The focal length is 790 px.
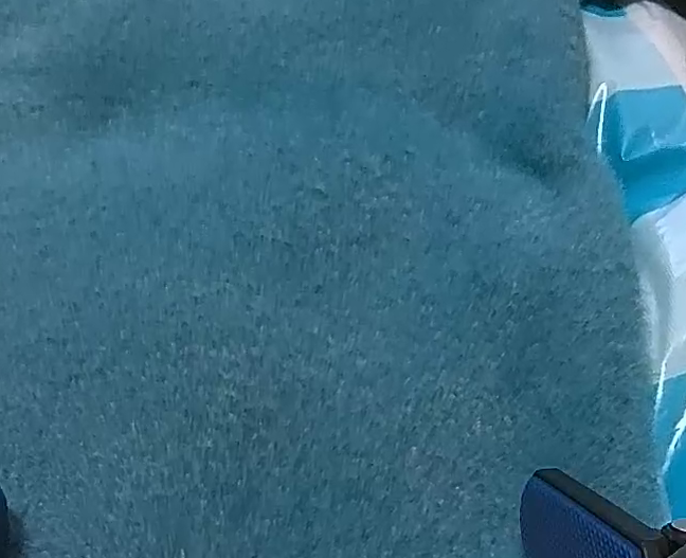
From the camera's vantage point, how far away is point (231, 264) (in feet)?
0.602

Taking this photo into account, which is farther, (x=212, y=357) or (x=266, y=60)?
(x=266, y=60)

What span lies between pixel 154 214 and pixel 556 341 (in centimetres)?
10.2

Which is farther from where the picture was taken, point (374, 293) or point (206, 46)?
point (206, 46)

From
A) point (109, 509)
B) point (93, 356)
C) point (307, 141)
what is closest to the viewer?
point (109, 509)

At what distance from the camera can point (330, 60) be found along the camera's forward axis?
0.784ft

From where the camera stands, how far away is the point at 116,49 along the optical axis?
241 mm

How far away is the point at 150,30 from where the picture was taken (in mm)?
246

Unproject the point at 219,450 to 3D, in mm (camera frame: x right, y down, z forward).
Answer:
(-24, 34, 154)

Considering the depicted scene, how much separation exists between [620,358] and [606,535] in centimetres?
6.2

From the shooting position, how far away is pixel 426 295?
0.589 feet

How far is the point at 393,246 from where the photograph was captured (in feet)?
0.621

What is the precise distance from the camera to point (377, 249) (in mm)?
189

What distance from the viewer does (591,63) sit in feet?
0.806

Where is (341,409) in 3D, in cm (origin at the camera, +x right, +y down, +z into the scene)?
(0.0, 2.7, 16.2)

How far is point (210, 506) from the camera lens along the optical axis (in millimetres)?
146

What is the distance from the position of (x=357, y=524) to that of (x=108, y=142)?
128 millimetres

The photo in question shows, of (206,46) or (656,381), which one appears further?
(206,46)

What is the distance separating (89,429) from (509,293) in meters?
0.095

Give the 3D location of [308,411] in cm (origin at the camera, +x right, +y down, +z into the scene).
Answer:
(-0.7, 2.7, 16.1)

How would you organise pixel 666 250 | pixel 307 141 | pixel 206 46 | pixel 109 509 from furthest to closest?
pixel 206 46 → pixel 307 141 → pixel 666 250 → pixel 109 509

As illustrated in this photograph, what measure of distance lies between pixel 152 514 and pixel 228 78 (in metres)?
0.137

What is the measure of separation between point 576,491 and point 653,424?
0.143 feet
